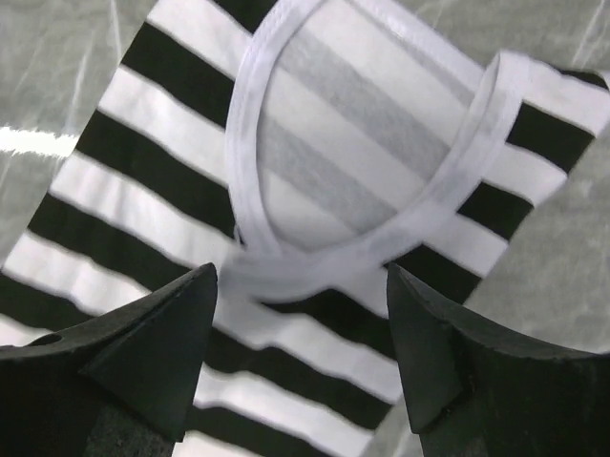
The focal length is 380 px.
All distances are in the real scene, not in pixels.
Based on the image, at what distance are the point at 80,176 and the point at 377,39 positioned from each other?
0.446 feet

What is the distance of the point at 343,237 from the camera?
6.77 inches

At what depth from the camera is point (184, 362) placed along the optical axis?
11.3 centimetres

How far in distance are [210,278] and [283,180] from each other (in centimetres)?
5.2

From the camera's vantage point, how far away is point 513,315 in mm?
192

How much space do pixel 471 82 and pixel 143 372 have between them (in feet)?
0.560

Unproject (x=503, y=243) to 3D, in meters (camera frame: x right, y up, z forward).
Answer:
(0.099, -0.008, 0.184)

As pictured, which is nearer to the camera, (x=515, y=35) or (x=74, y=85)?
(x=74, y=85)

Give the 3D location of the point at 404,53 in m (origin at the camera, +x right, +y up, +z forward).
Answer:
(0.043, 0.076, 0.161)

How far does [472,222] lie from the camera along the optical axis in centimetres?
18.0

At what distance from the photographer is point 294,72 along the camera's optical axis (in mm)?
157

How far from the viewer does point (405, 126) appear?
0.167 m

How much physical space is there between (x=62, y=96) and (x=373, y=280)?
0.151m

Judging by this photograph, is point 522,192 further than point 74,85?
Yes

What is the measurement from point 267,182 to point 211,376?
0.307 feet

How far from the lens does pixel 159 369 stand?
9.6 cm

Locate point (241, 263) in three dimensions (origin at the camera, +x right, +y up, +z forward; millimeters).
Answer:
(-28, -16, 168)

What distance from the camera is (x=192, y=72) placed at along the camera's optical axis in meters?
0.151

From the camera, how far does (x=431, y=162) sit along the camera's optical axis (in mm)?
172

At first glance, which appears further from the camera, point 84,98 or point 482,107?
point 482,107

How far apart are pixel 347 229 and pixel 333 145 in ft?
0.126
